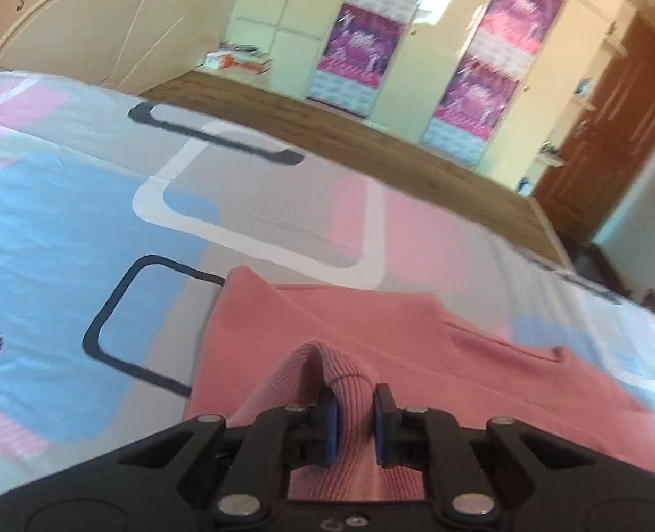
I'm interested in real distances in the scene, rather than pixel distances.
The vector from pixel (357, 294) to pixel (484, 132) has a length of 2.3 meters.
Pixel (165, 394) is at a depth of 0.2 meters.
The camera sees pixel (484, 132) at a depth of 2.3 meters.
Measured from the camera, pixel (592, 158) is 2.6 meters away.
Seen from the camera, pixel (585, 38) lies at a depth of 1.7 meters.
